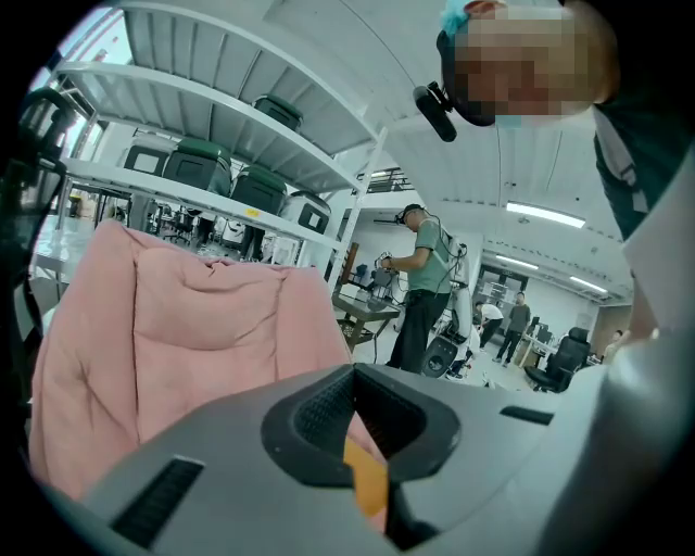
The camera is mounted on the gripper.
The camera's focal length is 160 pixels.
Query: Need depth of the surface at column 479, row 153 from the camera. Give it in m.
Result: 1.510
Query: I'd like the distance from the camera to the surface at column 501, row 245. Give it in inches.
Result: 143.6
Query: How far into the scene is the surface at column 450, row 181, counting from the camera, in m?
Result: 2.376
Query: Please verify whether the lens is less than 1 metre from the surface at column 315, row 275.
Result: yes
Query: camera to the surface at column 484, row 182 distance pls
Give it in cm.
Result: 198.1
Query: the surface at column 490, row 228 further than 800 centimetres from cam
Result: no
